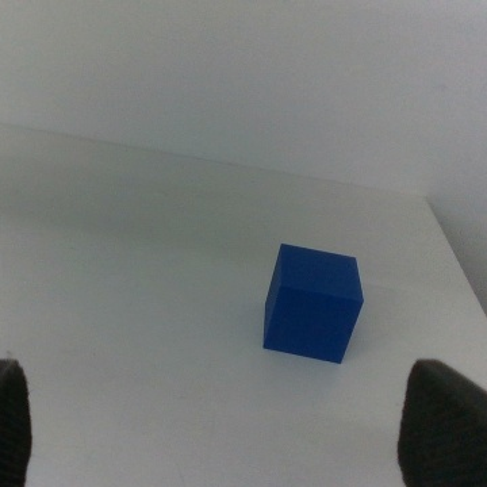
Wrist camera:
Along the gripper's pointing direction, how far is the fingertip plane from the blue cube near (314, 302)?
22.6 centimetres
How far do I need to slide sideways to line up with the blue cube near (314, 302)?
right: 7.1 centimetres
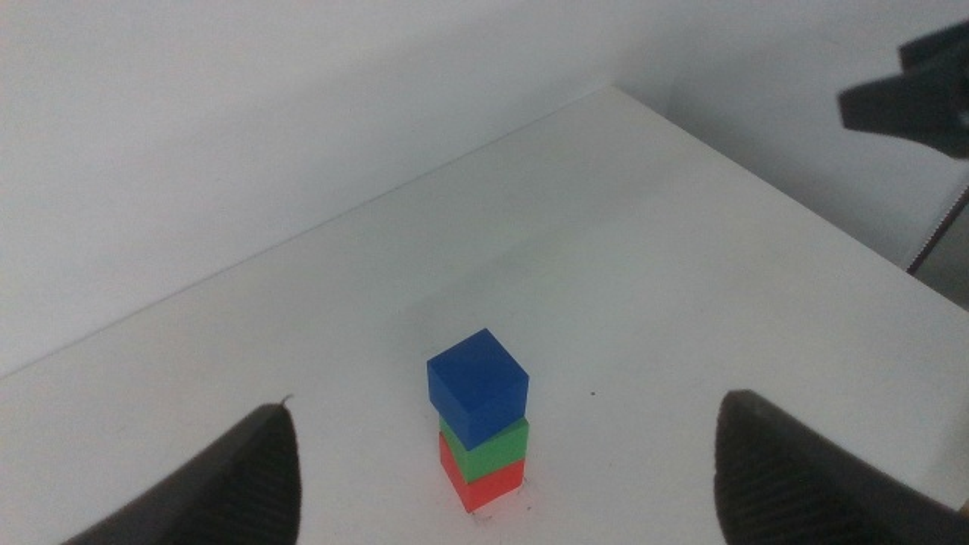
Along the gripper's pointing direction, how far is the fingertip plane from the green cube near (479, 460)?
30.6 centimetres
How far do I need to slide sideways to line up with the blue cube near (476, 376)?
left: 1.0 centimetres
